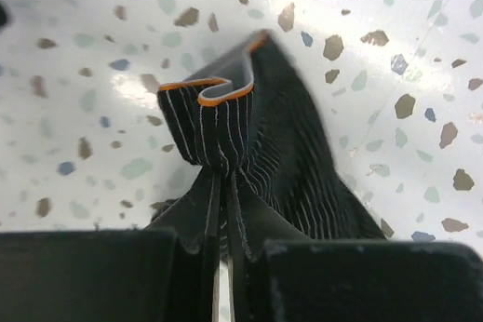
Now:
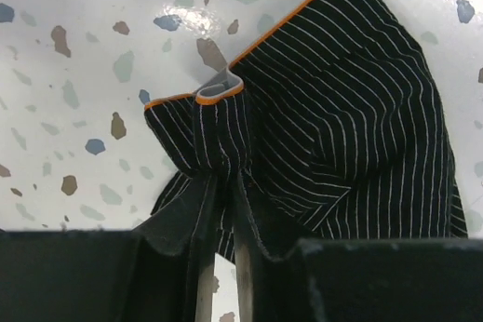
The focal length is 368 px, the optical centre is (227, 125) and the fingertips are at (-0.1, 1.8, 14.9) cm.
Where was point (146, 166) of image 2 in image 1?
[109, 179]
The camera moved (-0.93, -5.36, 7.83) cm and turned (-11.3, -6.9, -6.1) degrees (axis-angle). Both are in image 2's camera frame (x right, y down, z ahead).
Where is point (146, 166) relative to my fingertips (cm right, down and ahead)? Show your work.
Match in image 1: (109, 179)
Lens distortion: small
Without the rotation = (109, 179) rotated by (11.3, 6.9, 6.1) degrees = (156, 95)
Shift in y = 95 - 166 = -71 px
Pixels from centre = 95 - 125 = -30 px
Depth = (focal length × move down - pixels from centre × move ahead) / shift = (368 × (-5.36) - (-30) × 7.83) / (-71) = (-1972.48 - (-234.9)) / (-71) = -1737.58 / (-71) = 24.5 cm
Right of the camera = (x - centre x) × depth / focal length = (146 - 227) × 24.5 / 368 = -5.4 cm
Down from the camera = (y - centre y) × depth / focal length = (166 - 125) × 24.5 / 368 = 2.7 cm
From the fingertips = (right, down, depth) - fingertips = (-5.4, 2.7, 24.5) - (-0.1, 1.8, 14.9) = (-5.3, 0.9, 9.6) cm
Between the fingers? no
